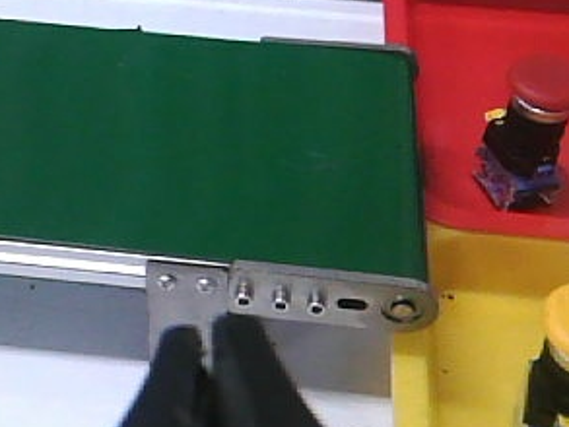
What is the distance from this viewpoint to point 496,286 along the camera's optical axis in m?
0.46

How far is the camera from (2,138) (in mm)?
415

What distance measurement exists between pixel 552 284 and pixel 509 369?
0.05m

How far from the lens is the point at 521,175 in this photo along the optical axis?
483 millimetres

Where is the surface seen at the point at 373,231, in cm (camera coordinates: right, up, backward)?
(3.6, -0.7, -39.3)

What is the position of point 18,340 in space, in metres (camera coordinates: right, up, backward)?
(-0.119, -0.057, -0.427)

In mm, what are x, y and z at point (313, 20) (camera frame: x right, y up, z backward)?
(19, 125, -617)

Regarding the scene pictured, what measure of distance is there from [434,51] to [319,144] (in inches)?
7.85

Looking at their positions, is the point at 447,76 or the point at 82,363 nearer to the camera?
the point at 82,363

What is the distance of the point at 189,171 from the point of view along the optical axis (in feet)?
1.34

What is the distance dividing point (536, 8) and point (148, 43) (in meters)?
0.28

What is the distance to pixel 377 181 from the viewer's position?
1.354 feet

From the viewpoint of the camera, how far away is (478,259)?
1.493 ft

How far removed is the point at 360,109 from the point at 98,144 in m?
0.12

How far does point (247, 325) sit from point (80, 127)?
1.079 feet

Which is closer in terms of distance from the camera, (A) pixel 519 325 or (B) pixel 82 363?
(B) pixel 82 363

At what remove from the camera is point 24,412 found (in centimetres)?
40.2

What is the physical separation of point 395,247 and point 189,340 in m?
0.28

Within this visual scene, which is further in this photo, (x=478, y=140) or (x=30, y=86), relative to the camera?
(x=478, y=140)

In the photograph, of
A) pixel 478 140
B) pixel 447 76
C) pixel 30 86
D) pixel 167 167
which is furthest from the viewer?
pixel 447 76

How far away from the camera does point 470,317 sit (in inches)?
17.80

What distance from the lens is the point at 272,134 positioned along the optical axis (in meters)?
0.43

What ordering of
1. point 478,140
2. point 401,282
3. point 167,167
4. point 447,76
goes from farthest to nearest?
1. point 447,76
2. point 478,140
3. point 167,167
4. point 401,282
